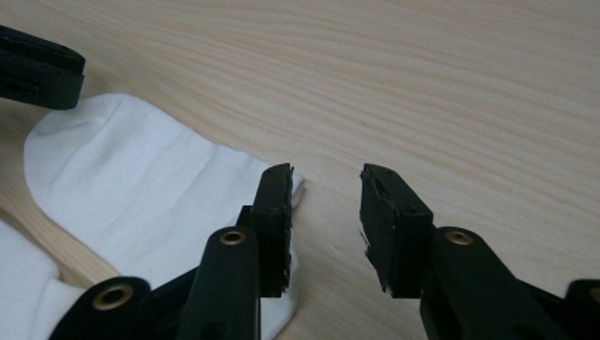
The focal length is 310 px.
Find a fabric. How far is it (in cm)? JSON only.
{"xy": [133, 182], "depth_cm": 17.2}
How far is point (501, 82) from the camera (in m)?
0.18
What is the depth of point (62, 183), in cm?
17.7
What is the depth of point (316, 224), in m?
0.15
